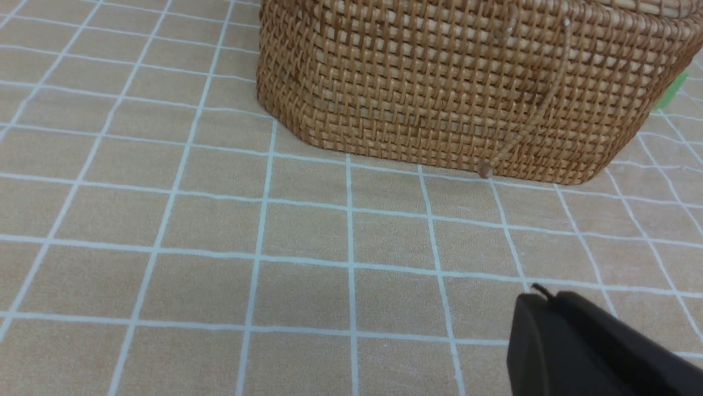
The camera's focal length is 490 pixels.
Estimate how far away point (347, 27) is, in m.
0.257
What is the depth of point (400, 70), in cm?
27.3
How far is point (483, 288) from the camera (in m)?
0.279
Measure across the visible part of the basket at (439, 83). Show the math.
Real size: about 25.7 cm
Edge pixels: (257, 92), (664, 92)
Apparent size = 664 - 257 = 407 px
